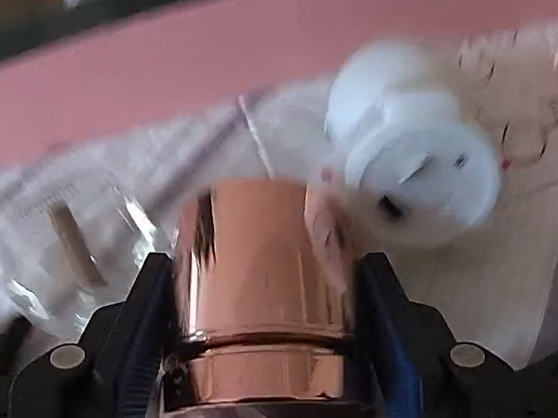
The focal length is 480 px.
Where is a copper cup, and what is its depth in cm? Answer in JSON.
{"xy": [262, 357], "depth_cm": 8.2}
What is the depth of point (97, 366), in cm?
7.4
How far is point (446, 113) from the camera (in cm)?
10.0
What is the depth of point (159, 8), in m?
0.155
